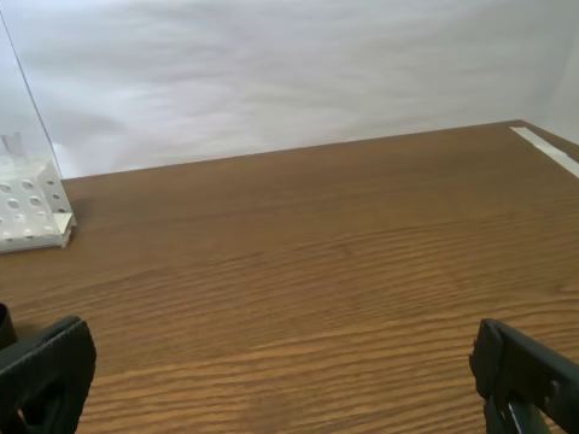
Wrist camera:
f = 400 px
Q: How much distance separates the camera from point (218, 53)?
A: 0.545 m.
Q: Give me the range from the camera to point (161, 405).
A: 0.264 m.
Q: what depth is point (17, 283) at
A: 0.383 m.
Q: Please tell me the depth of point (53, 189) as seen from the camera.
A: 0.417 m.
